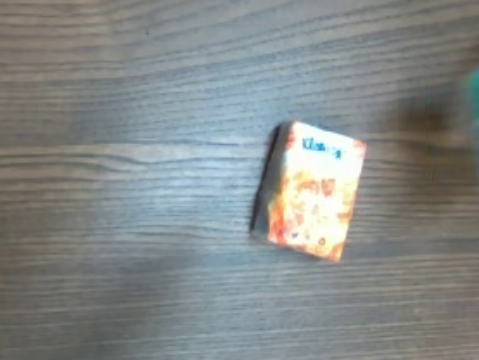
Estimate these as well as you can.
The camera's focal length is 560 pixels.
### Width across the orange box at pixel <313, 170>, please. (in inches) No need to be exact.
about 2 inches

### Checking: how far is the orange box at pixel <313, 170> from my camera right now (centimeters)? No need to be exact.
about 34 centimeters

